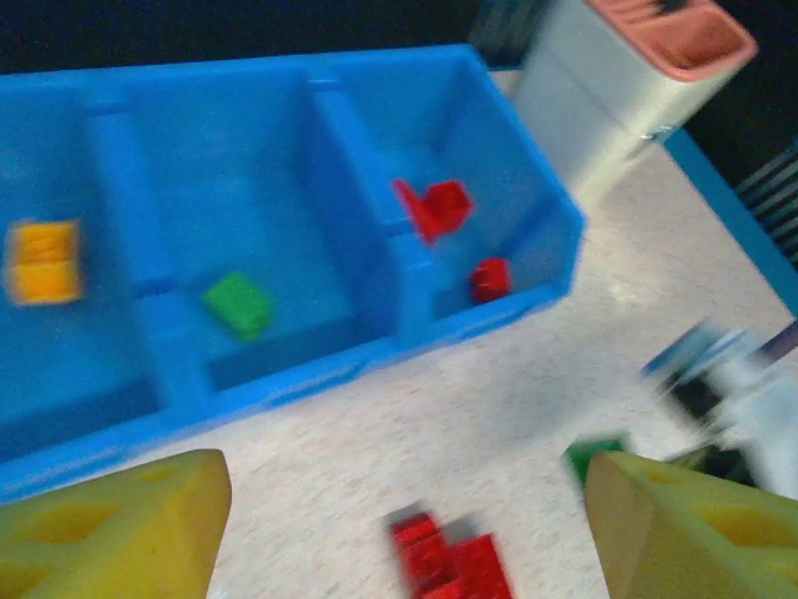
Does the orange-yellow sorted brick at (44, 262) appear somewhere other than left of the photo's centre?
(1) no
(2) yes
(1) no
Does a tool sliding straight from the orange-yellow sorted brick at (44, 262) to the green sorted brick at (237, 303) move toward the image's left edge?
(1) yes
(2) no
(2) no
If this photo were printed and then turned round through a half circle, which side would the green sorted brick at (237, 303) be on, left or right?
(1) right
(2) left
(1) right
